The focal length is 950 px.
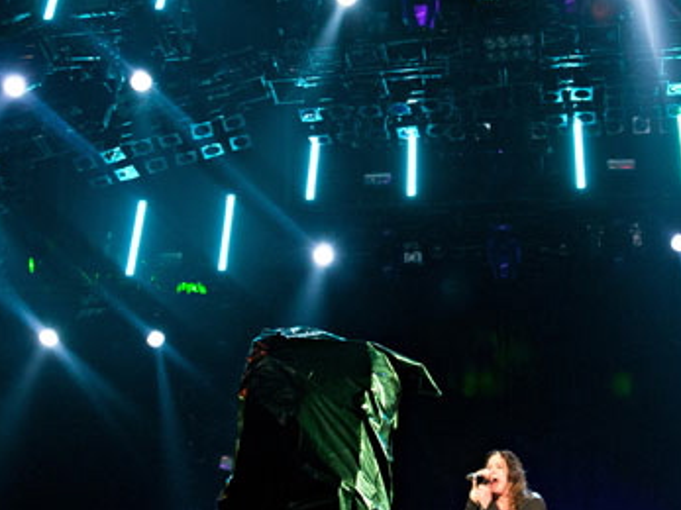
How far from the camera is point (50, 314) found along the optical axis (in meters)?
12.7

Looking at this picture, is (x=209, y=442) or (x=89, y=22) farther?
(x=209, y=442)

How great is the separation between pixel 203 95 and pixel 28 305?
4026 millimetres

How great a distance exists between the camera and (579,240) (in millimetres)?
11609

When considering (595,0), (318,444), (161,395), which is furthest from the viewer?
(161,395)

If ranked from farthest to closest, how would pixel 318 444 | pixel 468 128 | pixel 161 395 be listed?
pixel 161 395, pixel 468 128, pixel 318 444

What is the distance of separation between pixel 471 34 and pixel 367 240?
140 inches

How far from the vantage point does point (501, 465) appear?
6.03 metres

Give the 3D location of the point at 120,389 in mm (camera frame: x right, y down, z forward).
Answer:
(-2838, 1759, 12957)

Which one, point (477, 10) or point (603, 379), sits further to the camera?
point (603, 379)

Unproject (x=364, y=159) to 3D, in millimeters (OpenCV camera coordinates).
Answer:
(329, -1257, 12513)

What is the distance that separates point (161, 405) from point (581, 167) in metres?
6.29

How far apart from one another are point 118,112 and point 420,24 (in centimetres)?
356

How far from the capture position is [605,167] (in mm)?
11677

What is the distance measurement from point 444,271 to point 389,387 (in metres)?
10.1

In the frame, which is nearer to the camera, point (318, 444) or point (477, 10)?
point (318, 444)

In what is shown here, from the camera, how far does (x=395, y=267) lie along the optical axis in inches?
481

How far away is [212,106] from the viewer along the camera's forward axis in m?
10.6

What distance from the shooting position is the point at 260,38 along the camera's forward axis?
10.3 m

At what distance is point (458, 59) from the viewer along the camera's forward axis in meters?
9.79

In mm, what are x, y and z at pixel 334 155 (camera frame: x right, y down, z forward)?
(-56, -1319, 12658)

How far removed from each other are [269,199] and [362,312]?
193cm

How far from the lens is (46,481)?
12632 mm
